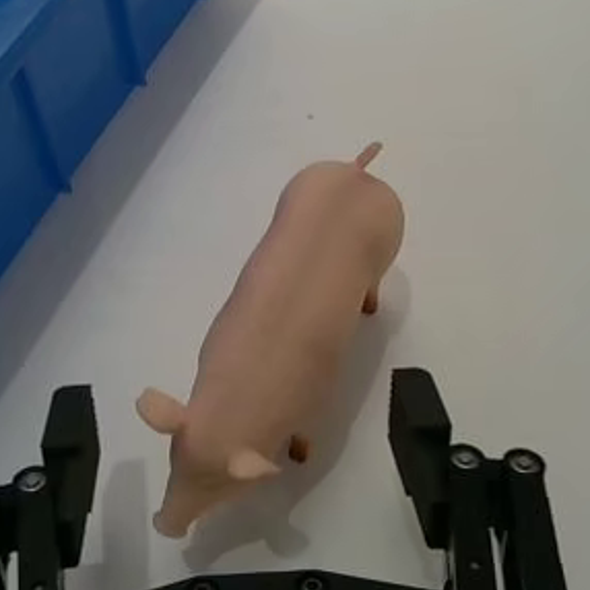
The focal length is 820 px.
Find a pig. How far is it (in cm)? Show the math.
Position in the image: (285, 312)
Opposite edges: (155, 524), (389, 187)
Span in the image = √((389 − 155)² + (524 − 187)²) = 410 px
Physical span ≈ 8.9 cm
Depth = focal length × physical span ÷ span in the image = 820 × 8.9 ÷ 410 = 17.8 cm
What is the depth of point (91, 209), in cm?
24.3
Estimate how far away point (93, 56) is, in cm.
23.4
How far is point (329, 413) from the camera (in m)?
0.203
